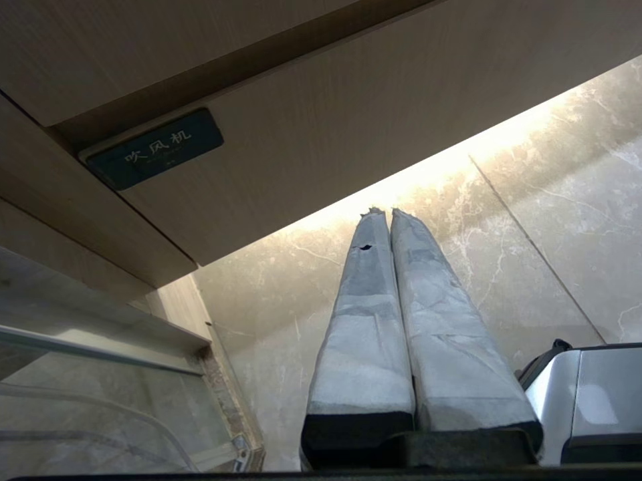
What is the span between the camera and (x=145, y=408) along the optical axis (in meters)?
0.47

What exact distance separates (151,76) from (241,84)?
0.07 meters

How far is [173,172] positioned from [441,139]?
0.37 metres

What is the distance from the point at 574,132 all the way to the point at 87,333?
0.93m

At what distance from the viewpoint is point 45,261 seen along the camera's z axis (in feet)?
1.16

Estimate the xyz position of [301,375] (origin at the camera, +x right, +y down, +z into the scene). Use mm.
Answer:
(-33, 234, 753)

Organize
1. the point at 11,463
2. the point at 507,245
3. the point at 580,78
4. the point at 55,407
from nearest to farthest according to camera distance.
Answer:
1. the point at 11,463
2. the point at 55,407
3. the point at 580,78
4. the point at 507,245

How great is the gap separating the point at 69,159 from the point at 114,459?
250 millimetres

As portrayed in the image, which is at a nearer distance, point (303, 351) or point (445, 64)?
point (445, 64)

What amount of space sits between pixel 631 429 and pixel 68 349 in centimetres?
56.3

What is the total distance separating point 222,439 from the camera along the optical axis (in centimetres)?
65.3

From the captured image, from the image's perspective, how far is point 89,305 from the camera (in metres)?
0.43

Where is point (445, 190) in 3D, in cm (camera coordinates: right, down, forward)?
(24.8, -9.9, 85.4)

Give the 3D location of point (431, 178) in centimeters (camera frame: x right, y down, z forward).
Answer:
(22.3, -12.6, 86.7)

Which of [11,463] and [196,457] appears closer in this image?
[11,463]

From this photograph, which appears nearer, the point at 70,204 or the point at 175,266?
the point at 70,204

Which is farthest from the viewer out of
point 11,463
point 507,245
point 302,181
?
point 507,245

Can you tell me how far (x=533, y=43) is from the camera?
491 millimetres

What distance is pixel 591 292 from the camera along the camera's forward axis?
29.59 inches

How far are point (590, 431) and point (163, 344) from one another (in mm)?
533

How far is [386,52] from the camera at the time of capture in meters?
0.39

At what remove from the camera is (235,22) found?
29.4 cm

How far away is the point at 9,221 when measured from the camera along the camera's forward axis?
0.33 meters
